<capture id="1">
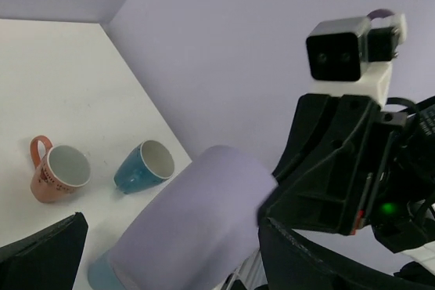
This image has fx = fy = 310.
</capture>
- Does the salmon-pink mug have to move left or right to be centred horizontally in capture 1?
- Right
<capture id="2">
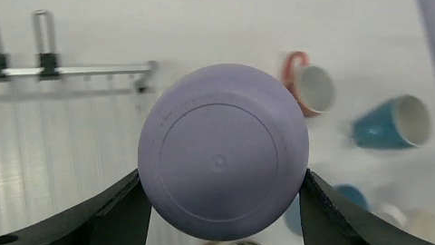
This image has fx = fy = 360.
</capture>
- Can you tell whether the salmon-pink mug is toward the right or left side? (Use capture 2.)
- Right
